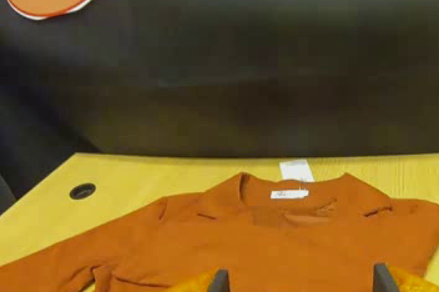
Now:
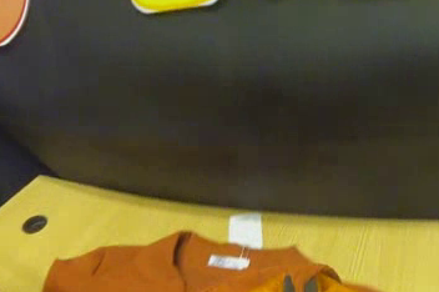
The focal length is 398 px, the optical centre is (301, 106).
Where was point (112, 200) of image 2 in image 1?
[159, 163]
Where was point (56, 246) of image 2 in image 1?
[112, 204]
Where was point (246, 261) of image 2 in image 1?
[305, 191]
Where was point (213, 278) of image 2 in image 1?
[278, 209]
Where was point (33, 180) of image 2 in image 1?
[70, 157]
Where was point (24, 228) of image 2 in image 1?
[72, 196]
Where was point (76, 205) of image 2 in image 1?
[123, 171]
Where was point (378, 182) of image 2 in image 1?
[412, 113]
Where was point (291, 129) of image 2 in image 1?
[346, 66]
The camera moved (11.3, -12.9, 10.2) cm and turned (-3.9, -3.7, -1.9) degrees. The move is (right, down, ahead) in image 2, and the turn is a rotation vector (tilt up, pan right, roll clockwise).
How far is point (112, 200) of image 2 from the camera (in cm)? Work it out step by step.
In image 1: (159, 163)
Lens distortion: too large to triangulate
Depth by eye ≈ 65.2 cm
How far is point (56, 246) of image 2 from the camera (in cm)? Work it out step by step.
In image 1: (112, 204)
Lens distortion: too large to triangulate
Depth by eye ≈ 53.4 cm
